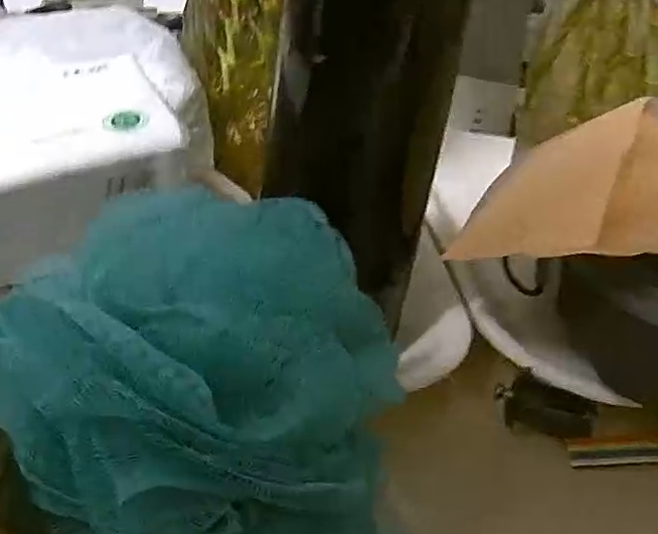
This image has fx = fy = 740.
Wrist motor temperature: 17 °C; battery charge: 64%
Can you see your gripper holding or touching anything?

No gripper fingers are clearly visible, so I can't tell whether I'm holding or touching anything.

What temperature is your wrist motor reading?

My wrist motor is reading 17 °C.

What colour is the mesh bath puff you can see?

Teal, or blue-green

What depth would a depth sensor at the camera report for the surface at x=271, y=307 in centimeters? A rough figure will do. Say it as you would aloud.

fifteen centimetres

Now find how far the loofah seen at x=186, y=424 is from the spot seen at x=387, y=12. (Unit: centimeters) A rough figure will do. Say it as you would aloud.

sixteen centimetres

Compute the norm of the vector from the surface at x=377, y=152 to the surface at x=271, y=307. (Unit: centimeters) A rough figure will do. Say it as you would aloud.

twelve centimetres

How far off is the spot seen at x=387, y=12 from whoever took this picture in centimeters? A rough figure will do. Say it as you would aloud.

twenty-three centimetres

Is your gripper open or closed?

Can't tell from this view

